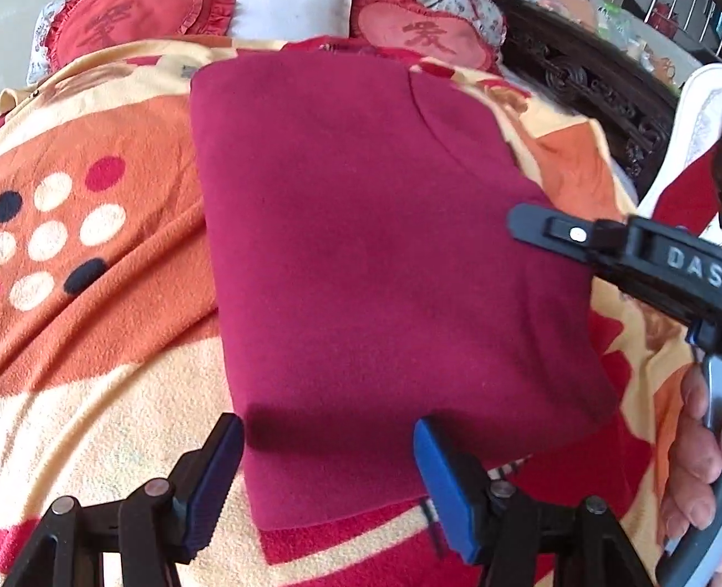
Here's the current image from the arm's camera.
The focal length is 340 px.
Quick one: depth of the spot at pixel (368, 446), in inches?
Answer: 4.7 in
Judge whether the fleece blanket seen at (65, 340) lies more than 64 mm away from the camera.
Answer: yes
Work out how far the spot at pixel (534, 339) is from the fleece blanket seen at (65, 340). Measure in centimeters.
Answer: 24.4 cm
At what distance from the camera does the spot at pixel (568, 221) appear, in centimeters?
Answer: 11.4 cm
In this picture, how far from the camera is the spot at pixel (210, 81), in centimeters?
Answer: 16.3 cm
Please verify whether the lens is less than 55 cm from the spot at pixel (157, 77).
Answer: yes
